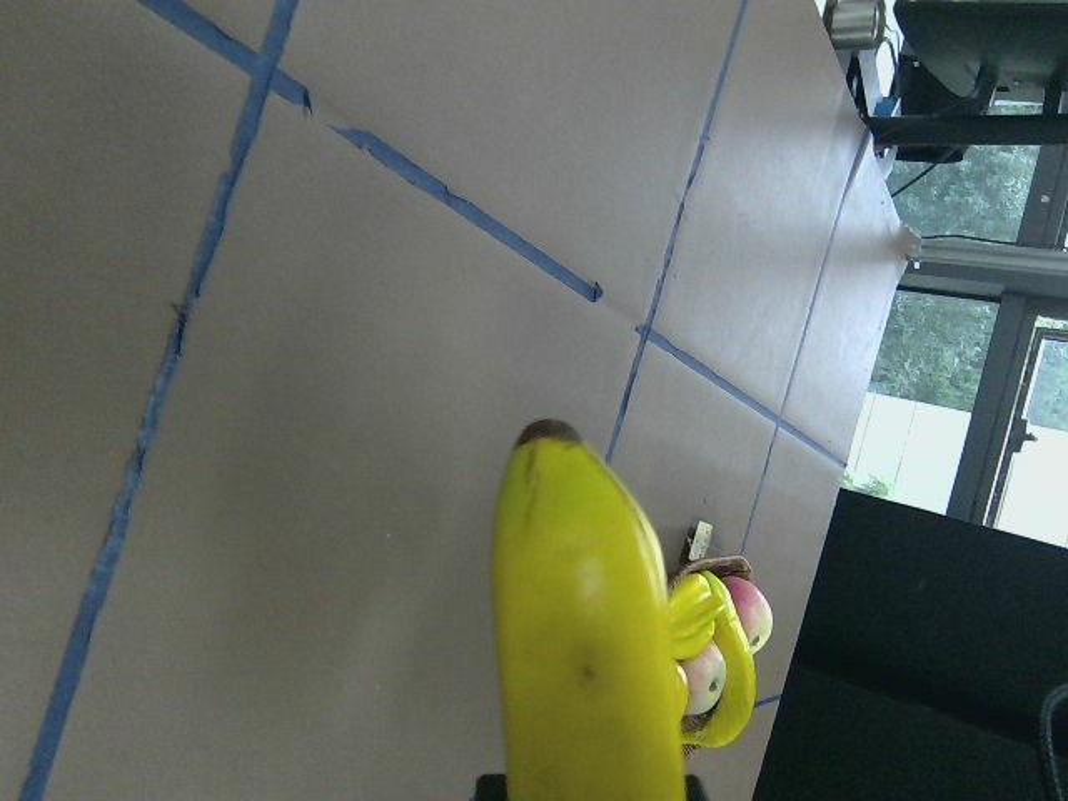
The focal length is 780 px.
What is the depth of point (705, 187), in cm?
69.2
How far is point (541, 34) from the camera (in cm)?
47.8
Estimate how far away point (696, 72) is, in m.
0.638
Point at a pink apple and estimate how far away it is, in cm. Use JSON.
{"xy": [751, 604], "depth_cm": 83.1}
